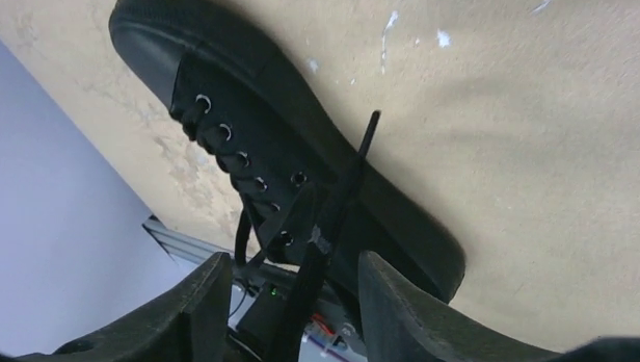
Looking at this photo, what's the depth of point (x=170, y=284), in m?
Approx. 0.706 m.
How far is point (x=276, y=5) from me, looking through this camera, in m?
Approx. 0.214 m.
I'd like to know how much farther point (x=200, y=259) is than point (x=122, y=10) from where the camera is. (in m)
Approx. 0.391 m.
